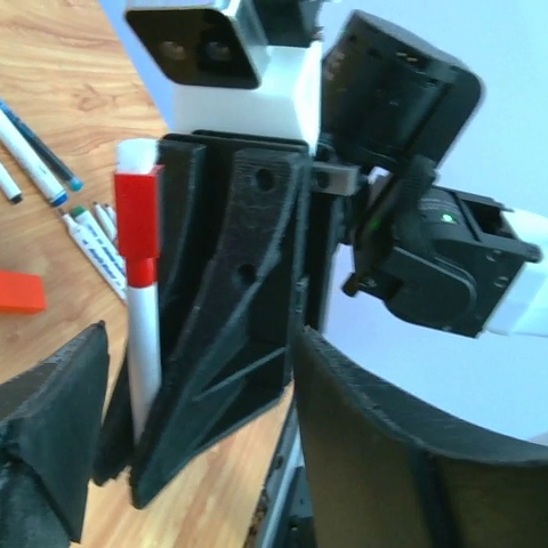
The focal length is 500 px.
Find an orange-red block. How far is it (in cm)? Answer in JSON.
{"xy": [0, 290], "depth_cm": 30.8}
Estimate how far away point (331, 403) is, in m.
0.10
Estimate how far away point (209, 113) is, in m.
0.19
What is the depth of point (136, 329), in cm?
14.6
